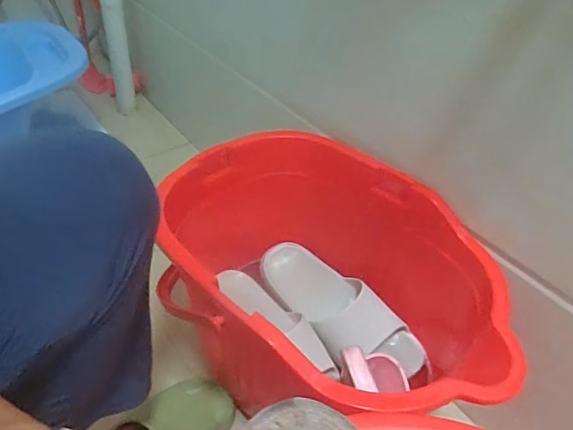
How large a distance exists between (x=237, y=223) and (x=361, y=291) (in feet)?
0.707

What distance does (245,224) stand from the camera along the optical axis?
0.739 m

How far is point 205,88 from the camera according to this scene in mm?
1119

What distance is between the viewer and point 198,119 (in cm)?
122.2

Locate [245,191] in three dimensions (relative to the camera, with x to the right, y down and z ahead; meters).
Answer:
(-0.061, -0.035, 0.702)

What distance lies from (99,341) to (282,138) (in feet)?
1.601

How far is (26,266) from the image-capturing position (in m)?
0.806

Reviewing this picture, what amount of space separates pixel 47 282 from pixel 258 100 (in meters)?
0.551

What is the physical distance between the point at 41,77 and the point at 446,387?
890 millimetres

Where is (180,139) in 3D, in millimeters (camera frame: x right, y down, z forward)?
(-281, -200, 1258)

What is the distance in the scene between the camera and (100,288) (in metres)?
0.814

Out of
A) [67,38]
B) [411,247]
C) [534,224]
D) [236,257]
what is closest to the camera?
[534,224]

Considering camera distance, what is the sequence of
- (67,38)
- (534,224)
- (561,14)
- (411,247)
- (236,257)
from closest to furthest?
(561,14)
(534,224)
(411,247)
(236,257)
(67,38)

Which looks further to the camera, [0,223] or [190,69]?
[190,69]

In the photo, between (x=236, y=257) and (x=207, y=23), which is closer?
(x=236, y=257)

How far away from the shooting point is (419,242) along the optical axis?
634mm

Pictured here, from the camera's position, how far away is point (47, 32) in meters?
1.091

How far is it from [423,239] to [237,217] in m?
0.276

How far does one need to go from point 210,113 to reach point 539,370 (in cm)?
90.5

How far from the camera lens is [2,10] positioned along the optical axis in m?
1.395

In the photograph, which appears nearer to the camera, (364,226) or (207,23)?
(364,226)

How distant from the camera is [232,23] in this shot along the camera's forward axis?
1106 millimetres

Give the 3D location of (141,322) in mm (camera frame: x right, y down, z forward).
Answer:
(-256, 189, 835)
